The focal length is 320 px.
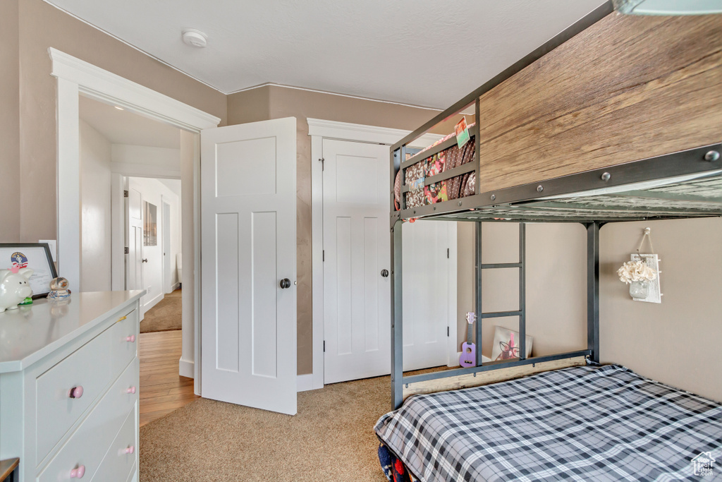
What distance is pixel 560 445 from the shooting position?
3.76 ft

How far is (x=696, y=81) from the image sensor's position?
1.67 ft

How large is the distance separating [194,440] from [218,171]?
5.83 ft

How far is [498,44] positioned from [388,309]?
2.14 metres

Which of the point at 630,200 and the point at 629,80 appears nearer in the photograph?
the point at 629,80

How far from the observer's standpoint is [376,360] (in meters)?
2.78

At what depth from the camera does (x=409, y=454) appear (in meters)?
1.34

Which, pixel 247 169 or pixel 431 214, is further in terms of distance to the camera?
pixel 247 169

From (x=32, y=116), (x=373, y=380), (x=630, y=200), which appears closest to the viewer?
(x=630, y=200)

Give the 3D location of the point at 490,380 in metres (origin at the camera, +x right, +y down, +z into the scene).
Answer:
(0.72, 0.77, 1.75)

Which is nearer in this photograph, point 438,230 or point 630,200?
point 630,200

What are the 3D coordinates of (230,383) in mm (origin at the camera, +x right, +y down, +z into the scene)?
(-959, 1044, 2312)

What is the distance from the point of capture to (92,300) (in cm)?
116

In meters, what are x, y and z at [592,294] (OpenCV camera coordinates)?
(1.43, 0.33, 1.95)

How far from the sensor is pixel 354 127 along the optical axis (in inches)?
105

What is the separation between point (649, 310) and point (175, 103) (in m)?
3.22

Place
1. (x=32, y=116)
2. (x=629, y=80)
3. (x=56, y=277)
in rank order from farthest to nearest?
1. (x=32, y=116)
2. (x=56, y=277)
3. (x=629, y=80)

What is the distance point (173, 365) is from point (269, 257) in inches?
69.9

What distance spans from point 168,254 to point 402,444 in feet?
24.7

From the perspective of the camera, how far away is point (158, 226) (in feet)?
21.5

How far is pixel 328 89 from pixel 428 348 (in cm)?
246

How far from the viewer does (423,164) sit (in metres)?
1.45

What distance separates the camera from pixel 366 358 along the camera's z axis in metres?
2.75
